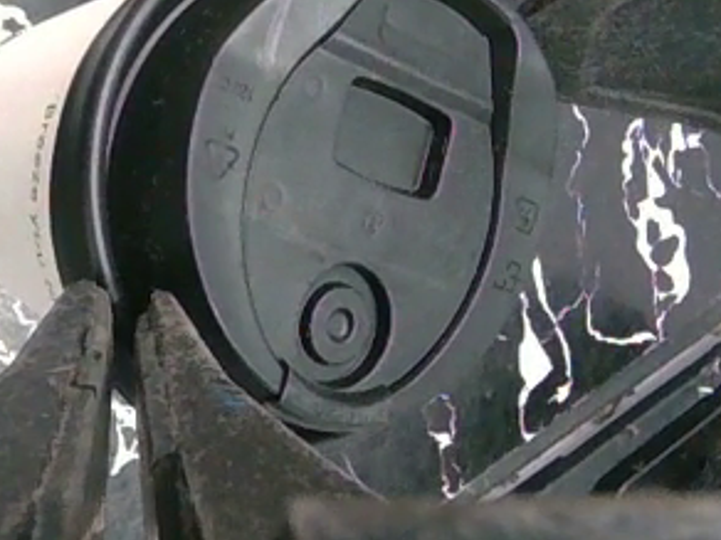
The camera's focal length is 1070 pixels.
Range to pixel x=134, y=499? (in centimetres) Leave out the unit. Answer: 28.8
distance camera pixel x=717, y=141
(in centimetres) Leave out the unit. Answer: 43.8
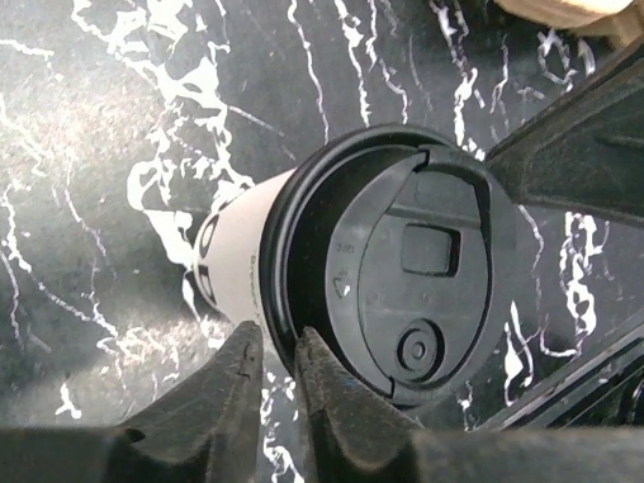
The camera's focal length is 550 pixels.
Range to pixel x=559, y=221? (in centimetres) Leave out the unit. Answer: 38.0
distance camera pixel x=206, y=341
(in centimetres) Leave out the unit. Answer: 25.1
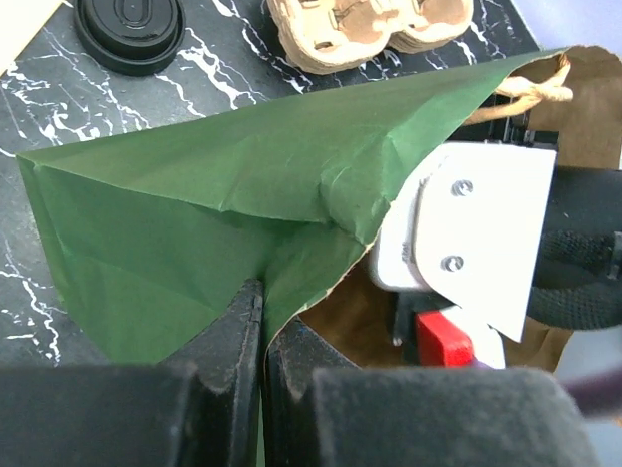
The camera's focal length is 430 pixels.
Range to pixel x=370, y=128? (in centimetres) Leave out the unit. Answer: 11.1
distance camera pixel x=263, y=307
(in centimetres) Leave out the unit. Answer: 11.3
